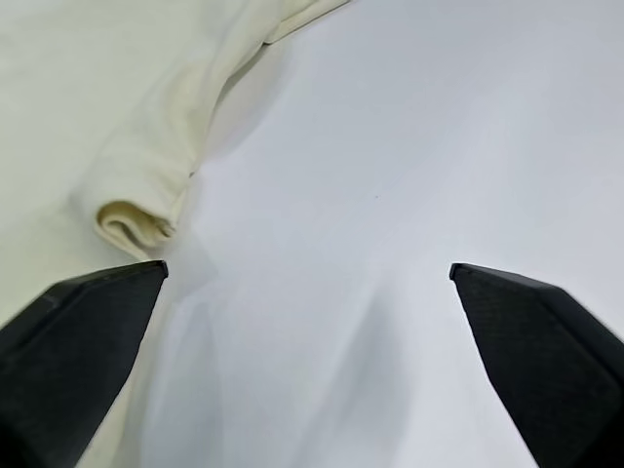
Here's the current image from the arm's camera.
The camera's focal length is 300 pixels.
1. Distance from camera: which is greater, the spot at (x=507, y=298) or the spot at (x=238, y=317)?
spot at (x=238, y=317)
2. Distance from camera: which is greater, the spot at (x=364, y=244) or the spot at (x=314, y=406)?
spot at (x=364, y=244)
3. Distance from camera: which is greater, the spot at (x=295, y=376) or the spot at (x=501, y=294)?
spot at (x=295, y=376)
4. What is the distance between the camera and the spot at (x=397, y=313), in centimeters? Number only.
12.4
